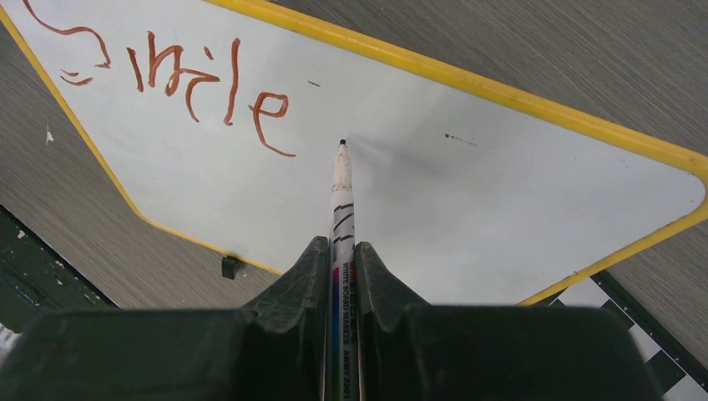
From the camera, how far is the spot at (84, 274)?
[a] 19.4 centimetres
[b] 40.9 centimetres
[b] 40.9 centimetres
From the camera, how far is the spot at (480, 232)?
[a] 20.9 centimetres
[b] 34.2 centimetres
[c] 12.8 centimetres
[a] 20.9 centimetres
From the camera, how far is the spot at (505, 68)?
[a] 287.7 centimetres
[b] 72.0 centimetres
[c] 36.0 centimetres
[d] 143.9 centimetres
[c] 36.0 centimetres
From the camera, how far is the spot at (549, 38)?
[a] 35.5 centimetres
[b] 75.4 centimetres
[a] 35.5 centimetres
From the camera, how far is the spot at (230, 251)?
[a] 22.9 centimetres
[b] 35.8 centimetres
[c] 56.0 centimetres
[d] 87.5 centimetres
[b] 35.8 centimetres
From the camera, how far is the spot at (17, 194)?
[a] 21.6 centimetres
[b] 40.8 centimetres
[b] 40.8 centimetres
